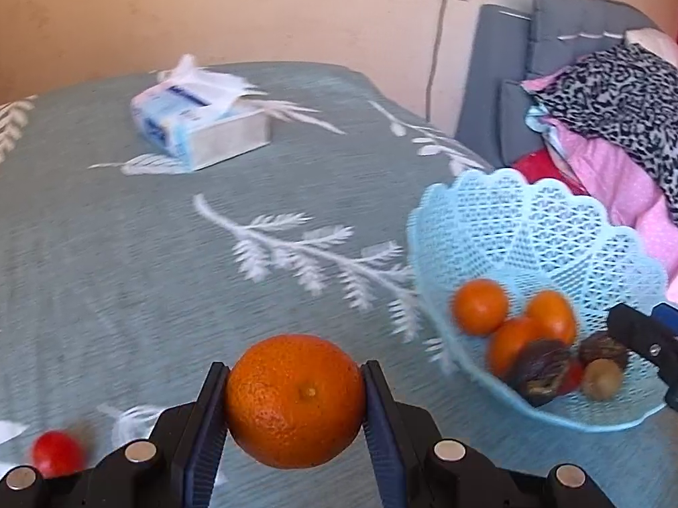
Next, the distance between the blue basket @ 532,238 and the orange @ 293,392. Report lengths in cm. 28.4cm
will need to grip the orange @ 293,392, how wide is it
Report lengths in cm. 3.7cm
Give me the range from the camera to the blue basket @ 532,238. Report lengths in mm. 298mm
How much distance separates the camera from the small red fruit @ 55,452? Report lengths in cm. 15.8cm
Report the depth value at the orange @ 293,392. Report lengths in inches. 3.9in
